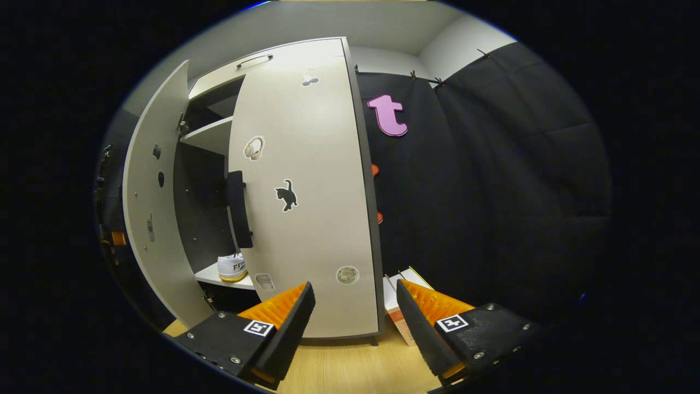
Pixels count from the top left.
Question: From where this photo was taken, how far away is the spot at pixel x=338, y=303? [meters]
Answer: About 0.306 m

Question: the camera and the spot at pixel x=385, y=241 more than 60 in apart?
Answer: Nope

